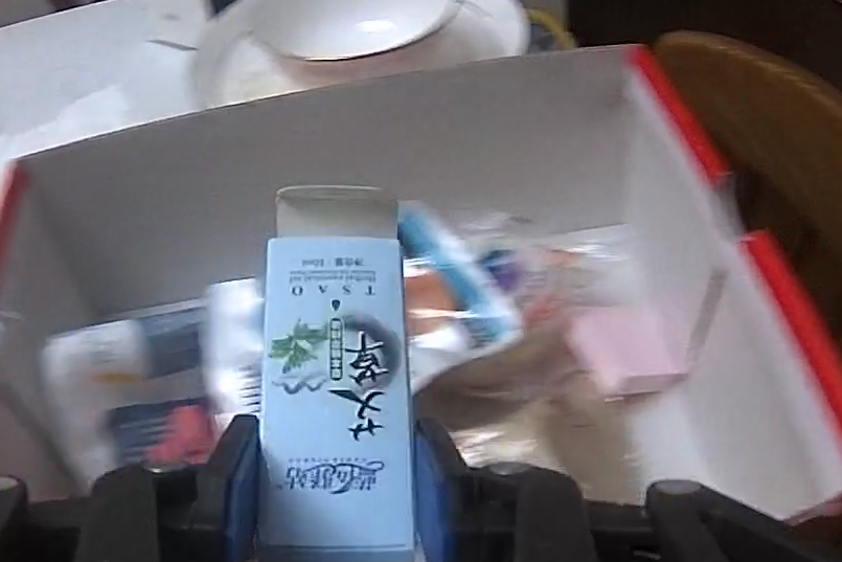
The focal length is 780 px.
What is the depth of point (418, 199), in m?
0.358
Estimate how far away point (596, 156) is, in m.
0.347
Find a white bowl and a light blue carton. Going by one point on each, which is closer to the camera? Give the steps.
White bowl: at (353, 16), depth ≈ 43.8 cm
Light blue carton: at (335, 525), depth ≈ 12.8 cm
Depths: 12.8 < 43.8
Answer: light blue carton
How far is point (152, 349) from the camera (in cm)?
28.6
